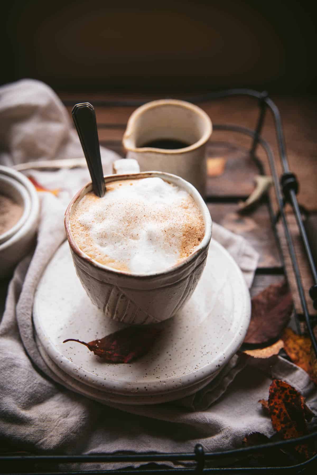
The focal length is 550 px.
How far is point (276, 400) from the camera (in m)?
0.398
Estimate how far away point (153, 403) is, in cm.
37.6
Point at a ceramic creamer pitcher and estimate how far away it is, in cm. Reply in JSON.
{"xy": [170, 139], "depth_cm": 52.1}
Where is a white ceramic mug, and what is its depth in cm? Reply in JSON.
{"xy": [140, 288], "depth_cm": 34.5}
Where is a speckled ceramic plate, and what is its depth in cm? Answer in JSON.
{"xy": [172, 348], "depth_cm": 39.3}
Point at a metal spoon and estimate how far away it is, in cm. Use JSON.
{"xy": [89, 144], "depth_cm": 37.2}
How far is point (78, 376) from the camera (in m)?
0.375
